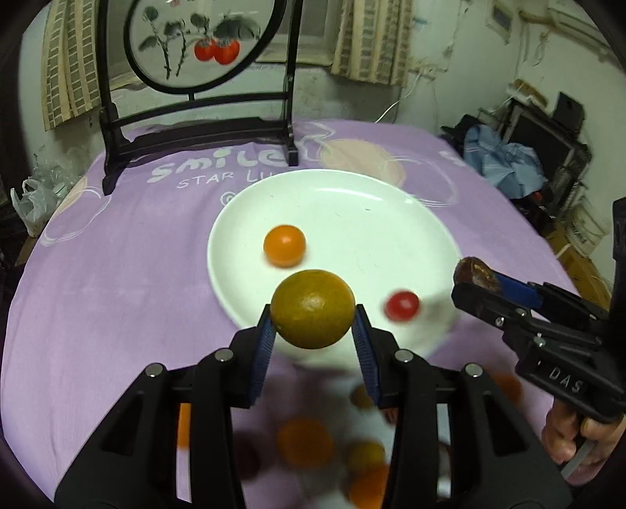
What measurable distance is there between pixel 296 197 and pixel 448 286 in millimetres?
203

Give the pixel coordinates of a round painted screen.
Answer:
(196, 43)

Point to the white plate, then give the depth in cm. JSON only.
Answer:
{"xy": [352, 204], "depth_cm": 30.7}

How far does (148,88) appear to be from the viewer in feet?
2.112

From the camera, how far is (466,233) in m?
0.302

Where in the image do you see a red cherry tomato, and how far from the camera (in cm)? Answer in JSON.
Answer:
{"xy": [402, 305], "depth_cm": 18.2}

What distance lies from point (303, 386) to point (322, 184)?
0.240 metres

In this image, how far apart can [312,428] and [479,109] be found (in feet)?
5.419

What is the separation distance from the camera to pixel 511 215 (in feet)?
1.186

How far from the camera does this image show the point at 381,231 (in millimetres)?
281

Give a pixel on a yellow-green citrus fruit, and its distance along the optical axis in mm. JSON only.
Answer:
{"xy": [313, 308], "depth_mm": 106}

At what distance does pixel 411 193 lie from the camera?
351 millimetres

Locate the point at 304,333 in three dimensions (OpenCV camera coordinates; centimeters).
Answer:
(-0.4, 3.9, 10.6)

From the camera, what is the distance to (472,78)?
89.0 centimetres

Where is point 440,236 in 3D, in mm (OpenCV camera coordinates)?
(149, -14, 253)

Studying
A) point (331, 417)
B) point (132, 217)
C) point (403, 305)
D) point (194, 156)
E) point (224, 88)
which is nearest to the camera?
point (331, 417)

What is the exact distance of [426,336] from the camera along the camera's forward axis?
0.168 metres

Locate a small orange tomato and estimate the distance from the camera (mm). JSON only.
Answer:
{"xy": [285, 246], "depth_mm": 208}

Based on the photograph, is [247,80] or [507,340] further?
[247,80]

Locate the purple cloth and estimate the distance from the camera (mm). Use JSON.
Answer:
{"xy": [117, 274], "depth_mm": 195}

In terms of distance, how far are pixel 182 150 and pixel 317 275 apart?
410 mm

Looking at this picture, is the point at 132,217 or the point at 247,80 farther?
the point at 247,80

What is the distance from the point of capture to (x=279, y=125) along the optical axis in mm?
390
